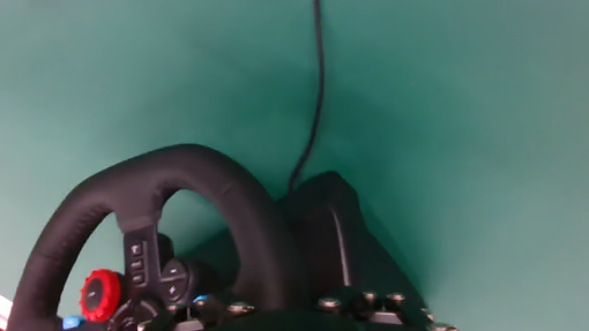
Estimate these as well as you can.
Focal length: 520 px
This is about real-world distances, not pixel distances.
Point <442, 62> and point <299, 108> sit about 11 cm from each other.
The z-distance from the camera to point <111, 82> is 45 cm.
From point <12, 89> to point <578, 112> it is 47 cm.
